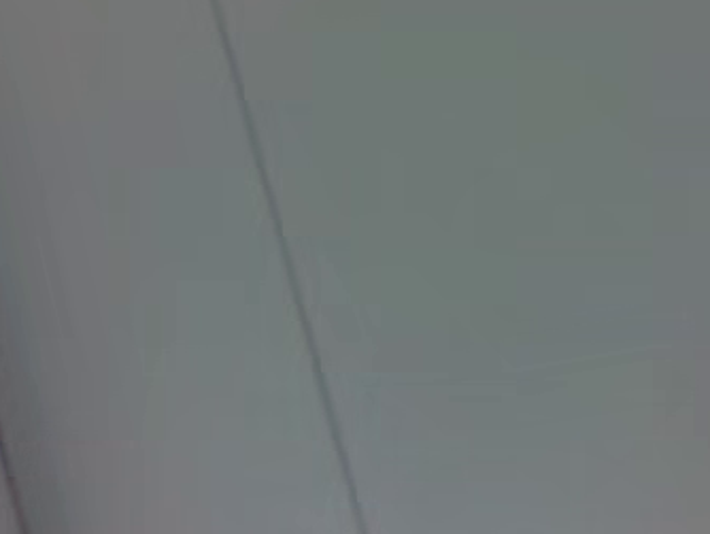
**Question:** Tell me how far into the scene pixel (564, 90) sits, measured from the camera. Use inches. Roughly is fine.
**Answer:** 22

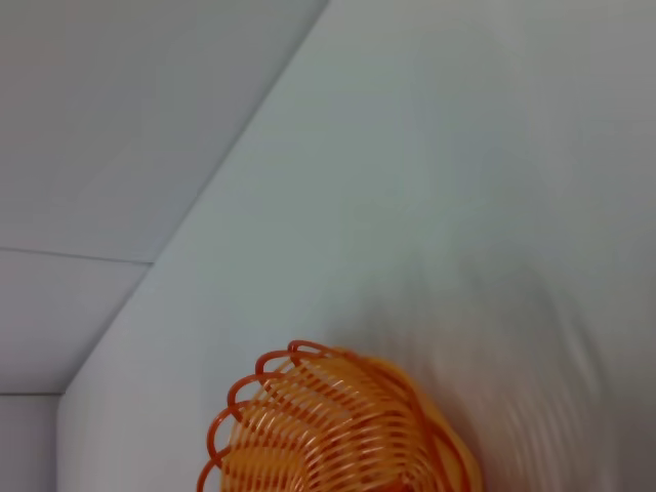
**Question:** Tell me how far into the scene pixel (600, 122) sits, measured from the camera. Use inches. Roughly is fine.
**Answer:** 8

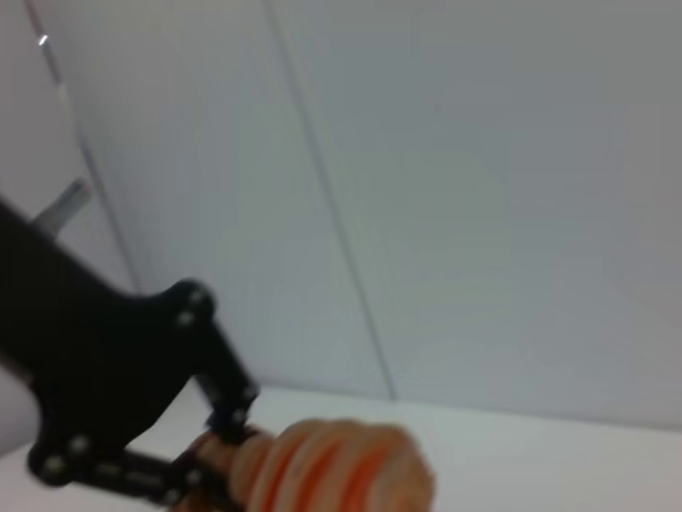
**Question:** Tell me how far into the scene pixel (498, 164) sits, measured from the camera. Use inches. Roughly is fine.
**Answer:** 21

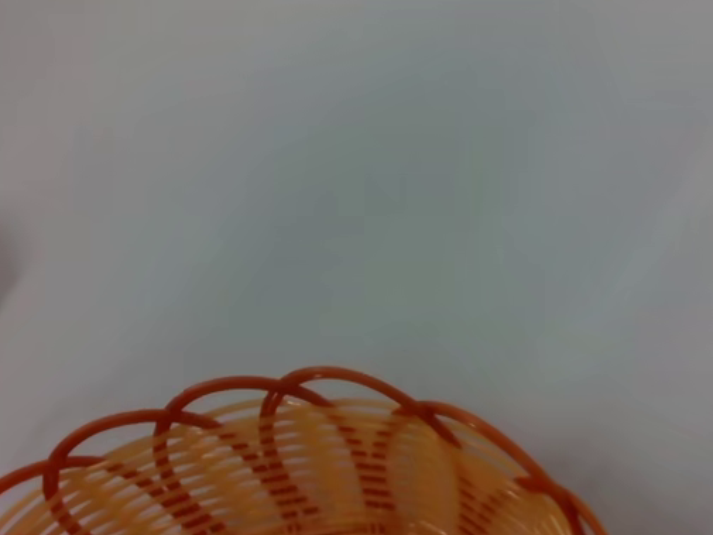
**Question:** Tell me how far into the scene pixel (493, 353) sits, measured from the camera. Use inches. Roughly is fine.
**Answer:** 10

